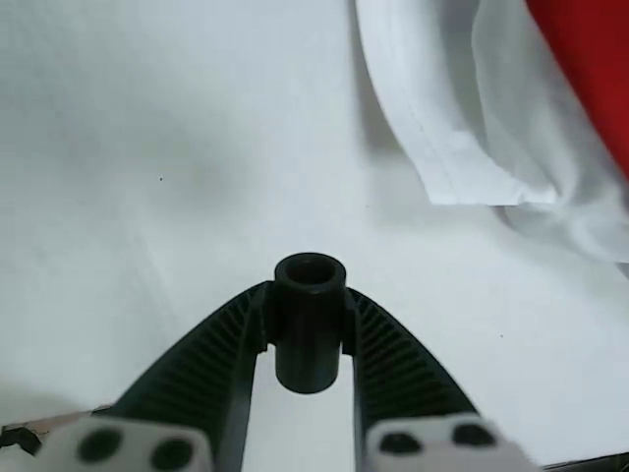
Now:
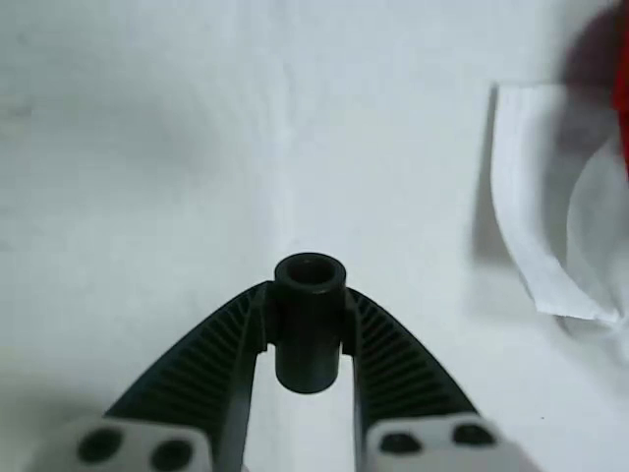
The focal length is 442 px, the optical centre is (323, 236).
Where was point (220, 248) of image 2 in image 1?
[58, 196]
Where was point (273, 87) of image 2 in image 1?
out of view
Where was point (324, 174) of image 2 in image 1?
[152, 81]
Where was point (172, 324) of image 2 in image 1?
[37, 292]
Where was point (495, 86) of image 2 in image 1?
out of view
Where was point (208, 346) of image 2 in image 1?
on the gripper
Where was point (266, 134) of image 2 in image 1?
[65, 42]
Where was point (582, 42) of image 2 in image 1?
out of view
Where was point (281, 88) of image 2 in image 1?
out of view
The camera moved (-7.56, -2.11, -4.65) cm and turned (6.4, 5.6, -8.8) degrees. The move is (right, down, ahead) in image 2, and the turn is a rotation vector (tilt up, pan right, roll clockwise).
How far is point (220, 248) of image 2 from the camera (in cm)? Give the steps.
In image 1: (58, 196)
Lens distortion: small
With the camera's turn undone = (58, 196) rotated by (-6.4, -5.6, 8.8) degrees = (5, 199)
Shift in x = 5 - 220 = -215 px
Pixels from centre = 5 - 323 = -318 px
Depth = (focal length * move right - pixels from centre * move ahead) / shift = (442 * (-7.56) - (-318) * (-4.65)) / (-215) = (-3341.52 - 1478.7) / (-215) = -4820.22 / (-215) = 22.4 cm
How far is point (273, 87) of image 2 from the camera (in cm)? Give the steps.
In image 1: out of view, so can't triangulate
Depth ≈ 20.7 cm
